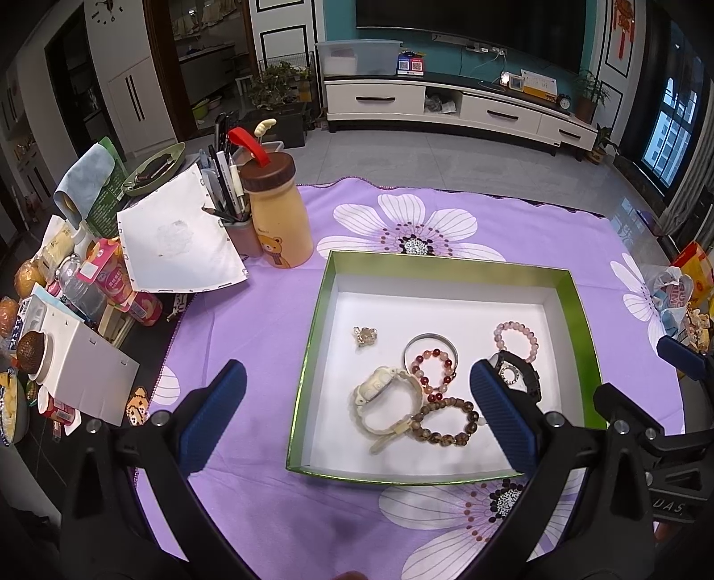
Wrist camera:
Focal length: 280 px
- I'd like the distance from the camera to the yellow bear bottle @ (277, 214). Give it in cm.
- Around 29.3cm.
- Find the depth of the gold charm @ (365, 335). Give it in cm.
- About 28.0cm from the camera.
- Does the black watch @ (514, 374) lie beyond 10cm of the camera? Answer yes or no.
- Yes
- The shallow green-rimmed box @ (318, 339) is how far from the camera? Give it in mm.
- I'd estimate 241mm.
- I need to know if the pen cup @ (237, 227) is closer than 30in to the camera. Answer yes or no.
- Yes
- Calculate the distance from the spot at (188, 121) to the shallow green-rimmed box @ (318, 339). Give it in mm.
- My estimate is 2727mm.
